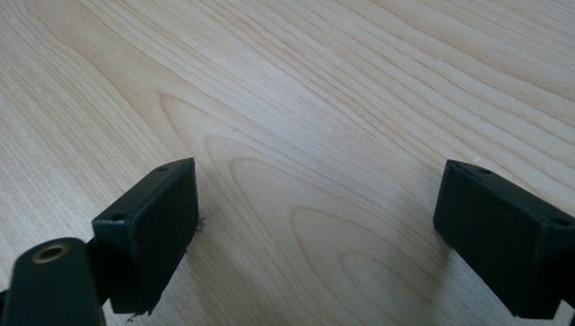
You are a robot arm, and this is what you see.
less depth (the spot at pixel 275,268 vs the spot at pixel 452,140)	The spot at pixel 275,268
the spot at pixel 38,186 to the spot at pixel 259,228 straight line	3.3 inches
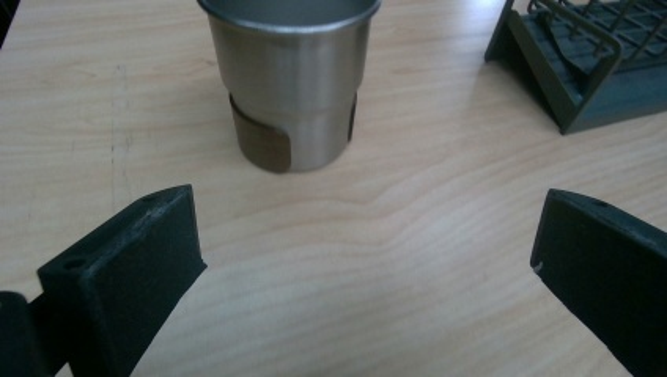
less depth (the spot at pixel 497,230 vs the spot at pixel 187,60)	The spot at pixel 497,230
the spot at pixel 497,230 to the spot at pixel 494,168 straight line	1.7 inches
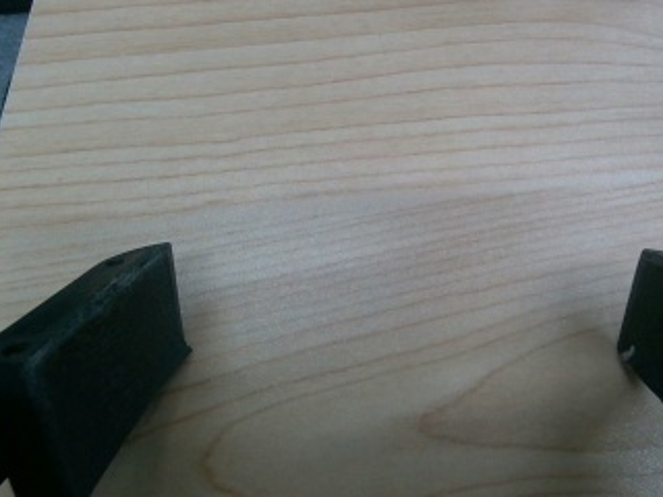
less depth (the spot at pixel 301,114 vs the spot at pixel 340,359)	The spot at pixel 340,359
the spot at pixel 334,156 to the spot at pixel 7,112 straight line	3.6 inches
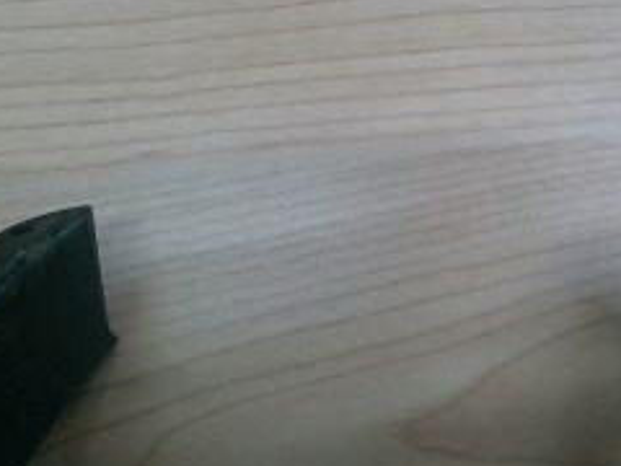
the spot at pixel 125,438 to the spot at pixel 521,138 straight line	3.7 inches
